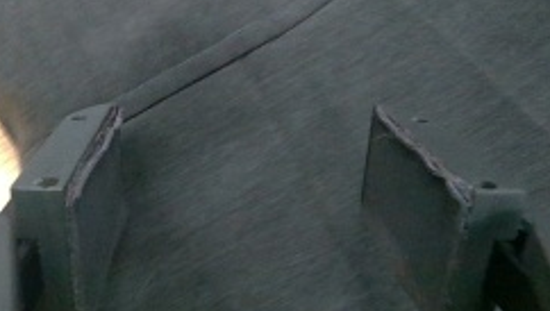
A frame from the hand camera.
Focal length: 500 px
### If I'm looking through this camera, how far away is the spot at 64,187?
6.8 cm, roughly.

### Checking: how far is the cloth located at 301,14 from my camera right now?
13.8 cm.

### How far is the cloth located at 301,14 from the spot at 212,209?
Straight line: 6.1 cm.

### Tell me the distance from the viewpoint to the spot at 212,209.
Looks like 11.2 cm.

### Compared to the spot at 417,196, how much farther from the lens is the spot at 64,73?
Estimated 3.7 cm.

### How far into the scene is the spot at 144,76, counting from the camera?
Around 12.3 cm.

### Please tell me the depth of the spot at 203,144 as seen from the camera.
Depth: 11.9 cm.

### If I'm looking through this camera, how far away is the spot at 523,178?
I'd say 12.8 cm.

